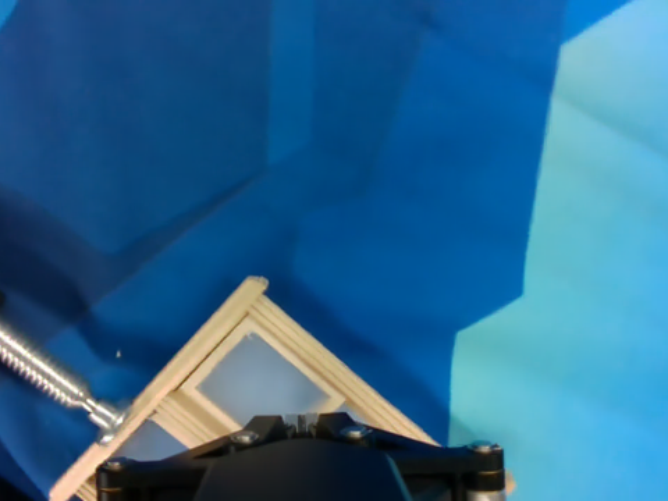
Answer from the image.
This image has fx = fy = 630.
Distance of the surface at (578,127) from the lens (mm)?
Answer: 259 millimeters
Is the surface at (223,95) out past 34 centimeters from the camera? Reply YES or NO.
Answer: NO
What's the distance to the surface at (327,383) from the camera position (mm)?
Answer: 279 millimeters
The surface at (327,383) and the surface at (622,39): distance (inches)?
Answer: 7.2 inches
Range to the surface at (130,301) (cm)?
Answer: 27.9 centimeters
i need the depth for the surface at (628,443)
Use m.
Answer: 0.295 meters
